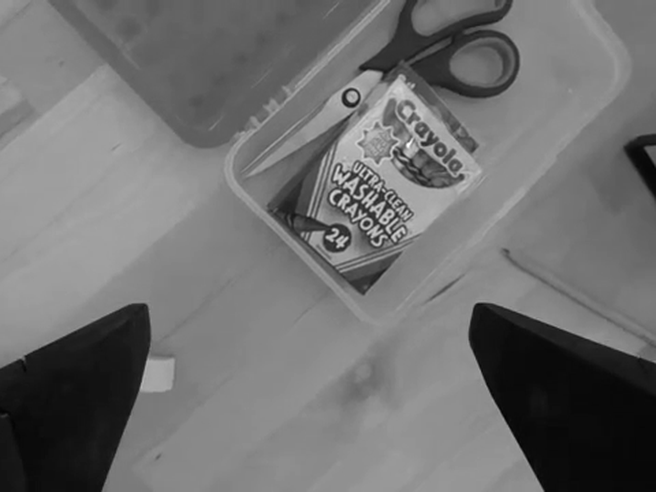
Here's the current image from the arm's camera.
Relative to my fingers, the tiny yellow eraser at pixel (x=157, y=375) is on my left.
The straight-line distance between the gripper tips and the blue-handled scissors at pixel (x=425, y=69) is 21.8 centimetres.
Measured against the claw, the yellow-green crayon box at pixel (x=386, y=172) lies right.
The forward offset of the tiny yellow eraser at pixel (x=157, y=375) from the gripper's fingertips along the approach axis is 13.3 centimetres.
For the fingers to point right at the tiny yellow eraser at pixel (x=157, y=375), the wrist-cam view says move down.
